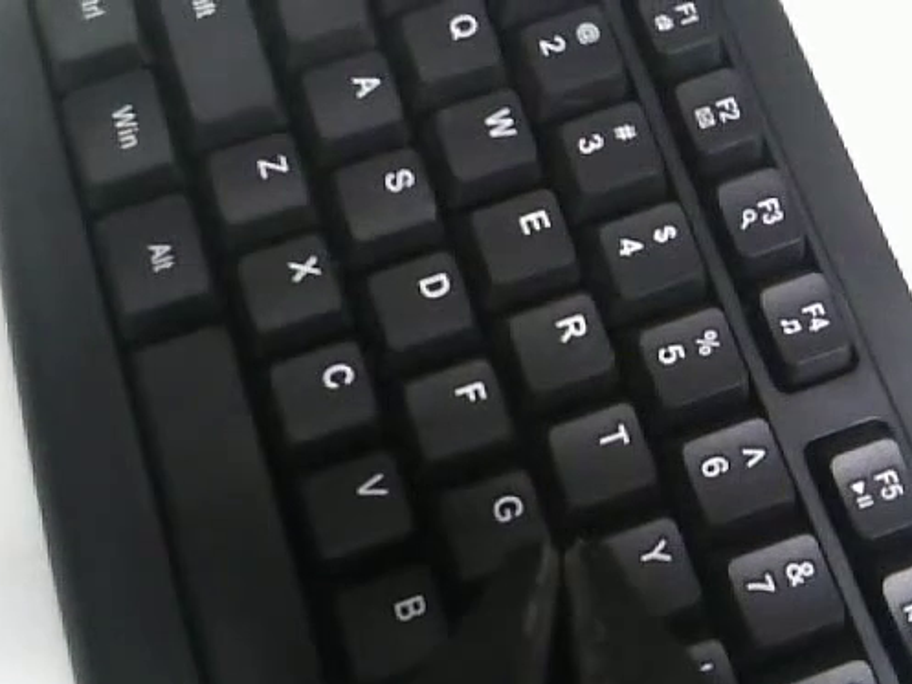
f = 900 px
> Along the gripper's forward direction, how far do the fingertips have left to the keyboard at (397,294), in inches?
1.6
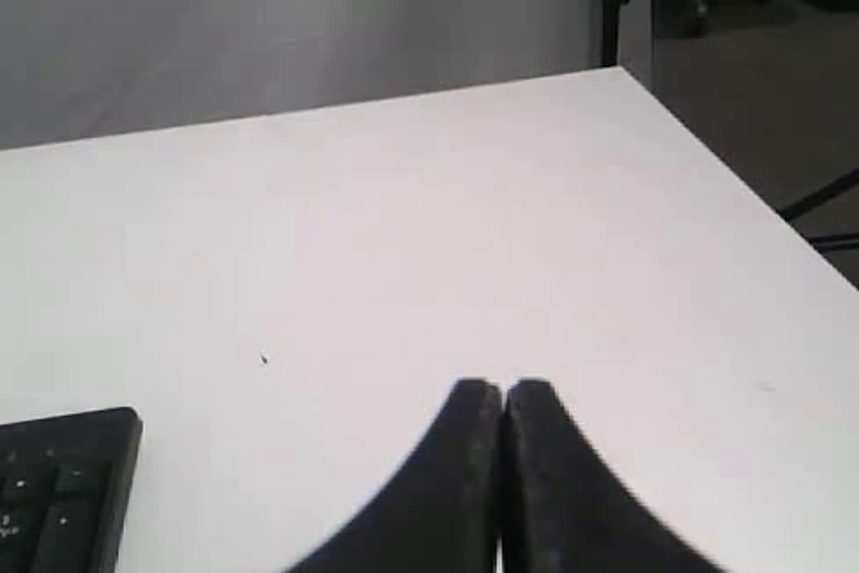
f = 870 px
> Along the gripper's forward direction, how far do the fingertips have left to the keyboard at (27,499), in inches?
7.0
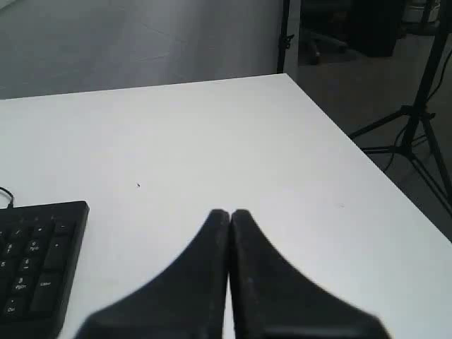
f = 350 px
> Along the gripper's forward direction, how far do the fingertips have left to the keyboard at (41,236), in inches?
7.2
